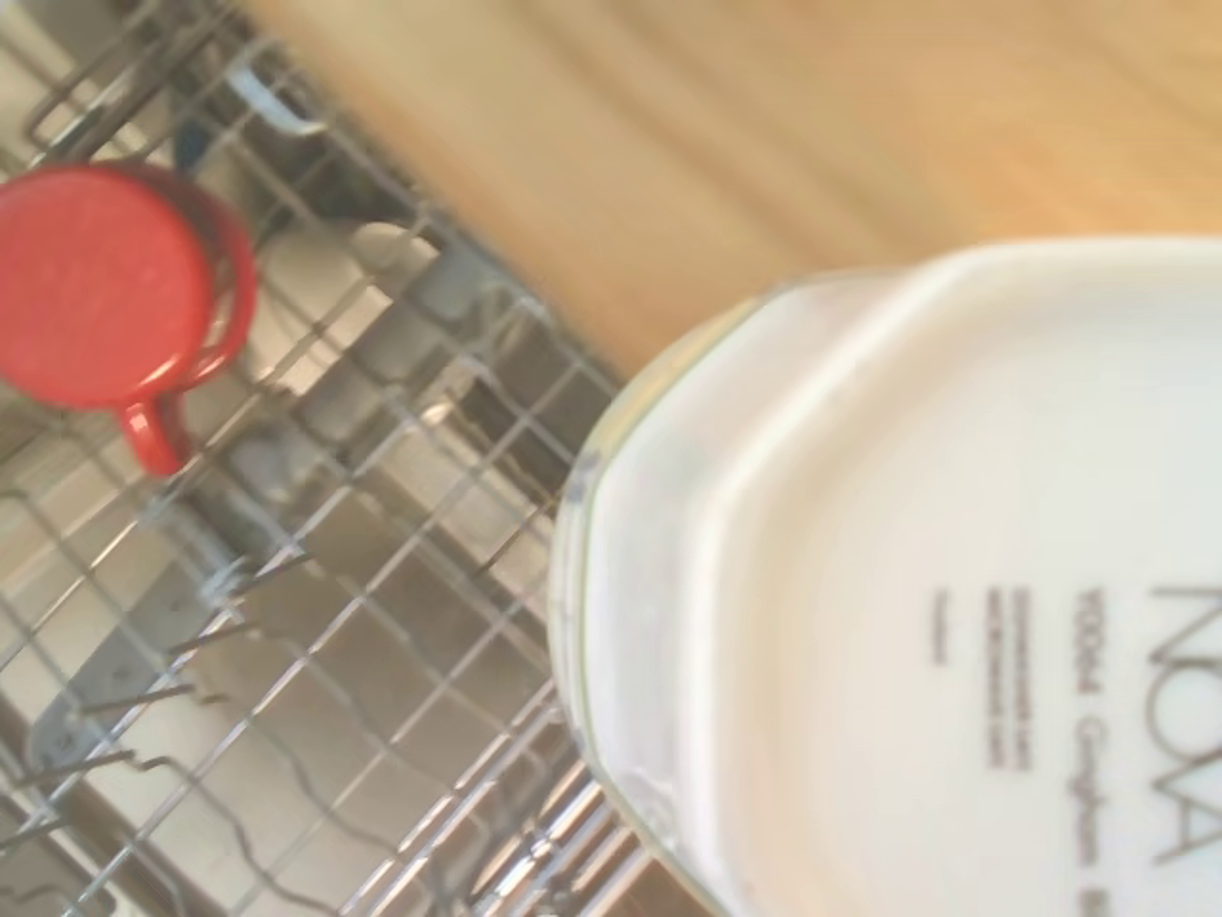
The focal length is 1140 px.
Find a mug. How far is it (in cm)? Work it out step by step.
Location: (128, 281)
Edges: (128, 163), (128, 442)
Span in pixels = 442 - 163 = 279 px
True span: about 9.5 cm
Distance from the camera = focal length * true span / span in pixels = 1140 * 9.5 / 279 = 38.8 cm
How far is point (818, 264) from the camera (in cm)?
18.0
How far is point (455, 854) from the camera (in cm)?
45.4
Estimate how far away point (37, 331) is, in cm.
38.1
